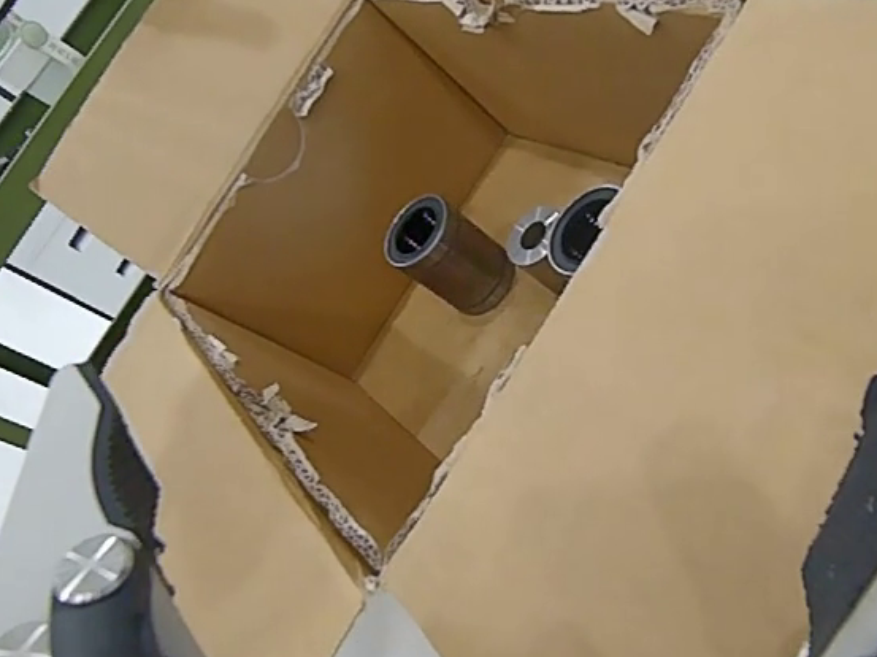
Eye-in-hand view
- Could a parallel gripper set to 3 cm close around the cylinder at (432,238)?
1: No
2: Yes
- 1
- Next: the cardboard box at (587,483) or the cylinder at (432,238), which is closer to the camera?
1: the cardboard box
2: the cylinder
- 1
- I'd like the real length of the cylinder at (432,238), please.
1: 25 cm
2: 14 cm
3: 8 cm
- 3
